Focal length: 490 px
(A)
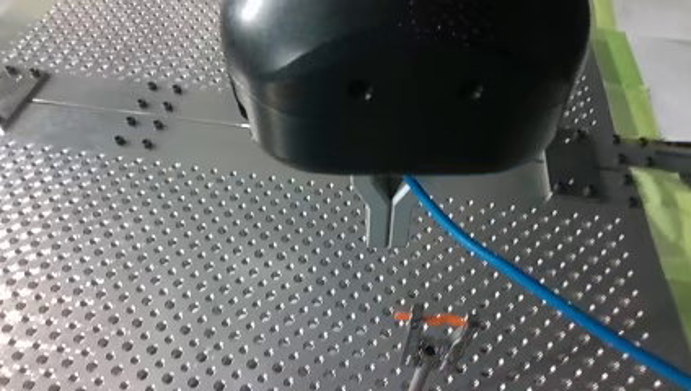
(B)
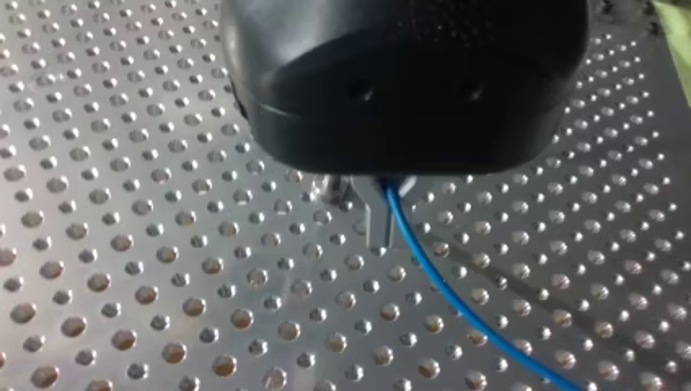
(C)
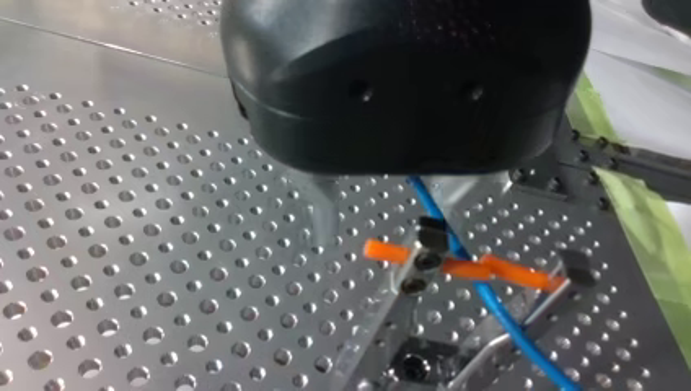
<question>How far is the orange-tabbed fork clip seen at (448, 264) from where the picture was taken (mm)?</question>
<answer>85 mm</answer>
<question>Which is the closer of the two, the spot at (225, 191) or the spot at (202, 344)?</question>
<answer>the spot at (202, 344)</answer>
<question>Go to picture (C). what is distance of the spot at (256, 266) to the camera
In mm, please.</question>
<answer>269 mm</answer>
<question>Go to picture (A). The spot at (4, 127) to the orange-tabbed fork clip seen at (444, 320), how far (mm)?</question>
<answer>528 mm</answer>
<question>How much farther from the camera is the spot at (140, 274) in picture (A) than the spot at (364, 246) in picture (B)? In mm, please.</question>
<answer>193 mm</answer>
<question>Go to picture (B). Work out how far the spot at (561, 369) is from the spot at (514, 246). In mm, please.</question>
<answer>62 mm</answer>
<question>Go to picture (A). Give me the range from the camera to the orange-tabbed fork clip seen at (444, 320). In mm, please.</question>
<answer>241 mm</answer>
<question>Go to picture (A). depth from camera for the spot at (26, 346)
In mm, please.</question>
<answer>388 mm</answer>
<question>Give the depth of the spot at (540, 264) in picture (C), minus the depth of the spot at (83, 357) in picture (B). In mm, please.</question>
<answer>145 mm</answer>
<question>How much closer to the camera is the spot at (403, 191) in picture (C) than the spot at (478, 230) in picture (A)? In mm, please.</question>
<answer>129 mm</answer>
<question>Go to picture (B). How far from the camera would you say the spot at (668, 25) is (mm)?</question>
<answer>399 mm</answer>
